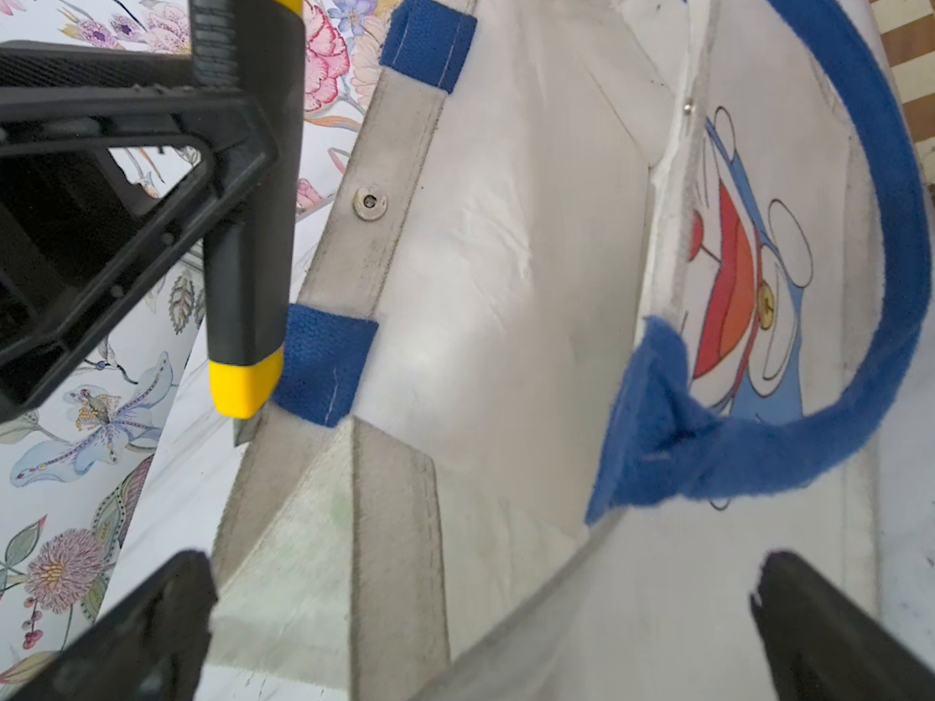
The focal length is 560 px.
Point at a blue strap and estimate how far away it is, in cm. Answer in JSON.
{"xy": [429, 31], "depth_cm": 25.6}
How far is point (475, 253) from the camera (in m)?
0.256
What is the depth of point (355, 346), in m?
0.227
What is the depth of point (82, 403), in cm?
79.0
